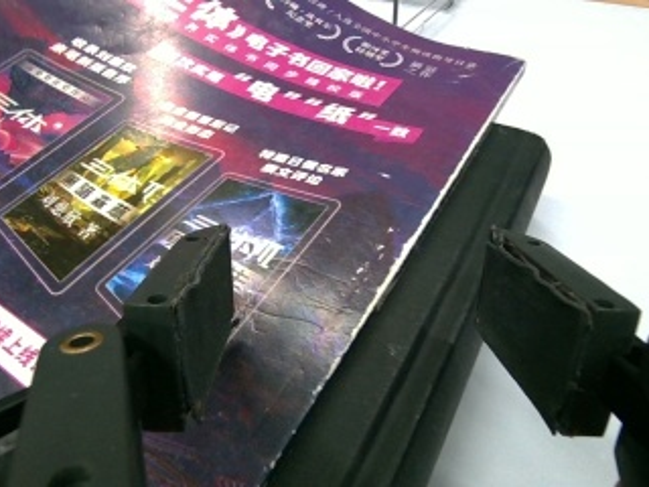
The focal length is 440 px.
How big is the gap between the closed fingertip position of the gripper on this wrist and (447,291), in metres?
0.031

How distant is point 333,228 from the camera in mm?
129

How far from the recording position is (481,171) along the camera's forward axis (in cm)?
15.9

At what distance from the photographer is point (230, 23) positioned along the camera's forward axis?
213 mm

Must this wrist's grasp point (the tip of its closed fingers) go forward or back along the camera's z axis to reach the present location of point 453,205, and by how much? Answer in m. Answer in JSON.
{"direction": "forward", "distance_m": 0.036}

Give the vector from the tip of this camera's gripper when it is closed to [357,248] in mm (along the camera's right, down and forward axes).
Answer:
(3, -5, 21)

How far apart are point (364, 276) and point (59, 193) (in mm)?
109

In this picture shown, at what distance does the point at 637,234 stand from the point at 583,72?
0.454 feet

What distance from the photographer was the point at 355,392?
108 mm

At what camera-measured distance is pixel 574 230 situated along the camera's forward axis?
18.7cm

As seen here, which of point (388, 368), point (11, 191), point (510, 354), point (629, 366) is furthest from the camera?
point (11, 191)

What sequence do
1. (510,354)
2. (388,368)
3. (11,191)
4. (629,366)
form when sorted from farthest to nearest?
(11,191)
(388,368)
(510,354)
(629,366)

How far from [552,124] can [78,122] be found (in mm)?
231

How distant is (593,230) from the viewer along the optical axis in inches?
7.35

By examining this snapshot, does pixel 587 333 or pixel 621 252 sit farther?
pixel 621 252

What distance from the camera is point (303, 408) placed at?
106mm

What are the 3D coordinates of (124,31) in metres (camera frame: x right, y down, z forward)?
(-0.096, -0.102, 0.209)

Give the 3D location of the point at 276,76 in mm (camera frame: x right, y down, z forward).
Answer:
(-21, -72, 190)

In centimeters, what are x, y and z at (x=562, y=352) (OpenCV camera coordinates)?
(3.9, 1.8, 7.2)

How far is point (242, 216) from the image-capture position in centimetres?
13.5

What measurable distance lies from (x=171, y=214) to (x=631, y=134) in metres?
0.231

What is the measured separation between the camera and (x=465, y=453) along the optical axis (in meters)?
0.131

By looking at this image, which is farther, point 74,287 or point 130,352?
point 74,287

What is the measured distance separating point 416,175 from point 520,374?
81 mm

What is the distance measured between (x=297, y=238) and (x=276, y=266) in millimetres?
13

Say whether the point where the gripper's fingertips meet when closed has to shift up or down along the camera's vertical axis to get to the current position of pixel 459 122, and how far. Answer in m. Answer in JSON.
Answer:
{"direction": "up", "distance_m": 0.053}

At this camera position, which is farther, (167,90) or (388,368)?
(167,90)
